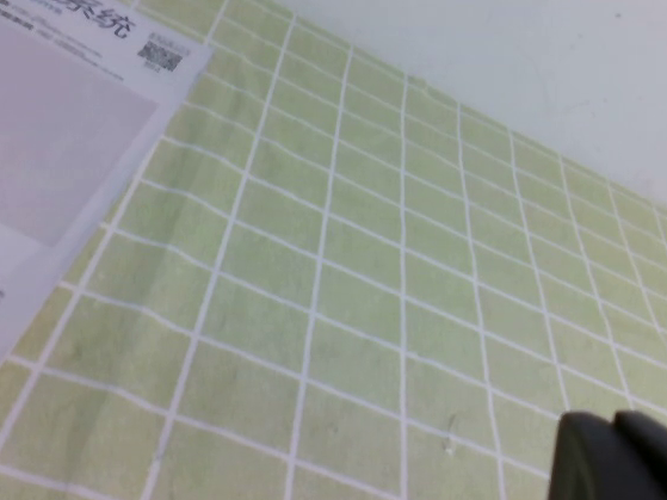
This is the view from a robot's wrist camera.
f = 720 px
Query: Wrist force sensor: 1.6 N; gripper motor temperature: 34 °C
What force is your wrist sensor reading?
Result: 1.6 N
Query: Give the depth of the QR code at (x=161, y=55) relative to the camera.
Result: 16.9 inches
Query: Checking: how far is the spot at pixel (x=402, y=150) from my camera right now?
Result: 19.6 inches
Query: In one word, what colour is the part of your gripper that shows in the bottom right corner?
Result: Black
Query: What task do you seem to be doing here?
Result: No clear task is visible, as the gripper isn't holding anything and there's just a printed sheet on a green checked surface.
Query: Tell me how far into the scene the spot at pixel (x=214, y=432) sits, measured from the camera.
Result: 10.5 inches
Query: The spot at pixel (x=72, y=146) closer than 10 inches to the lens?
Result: No
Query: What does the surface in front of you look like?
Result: It is a pale green surface with a grid of white lines, like a checked cloth.
